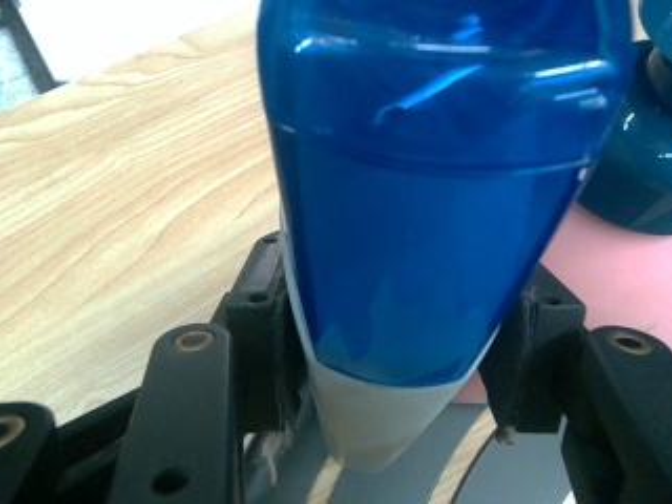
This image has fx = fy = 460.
Taking depth into account, what's the distance between the point at <624, 236> and the point at <385, 486>?
Answer:
13 cm.
Given the point at <641, 349> and the point at <385, 486>, return the one closer to the camera.
Answer:
The point at <641, 349>.
What depth does the camera see the point at <30, 421> at?
Answer:
6 cm.
The point at <114, 49> or the point at <624, 236>: which one is farther away from the camera?
Answer:
The point at <114, 49>.
Please give distance of the point at <238, 158> from the point at <30, 421>.
Answer:
20 cm.
is the point at <238, 158> closer than 13 cm to the camera
Answer yes or no.
Answer:
No.
camera to the point at <555, 389> distance pls
Answer:
8 cm.
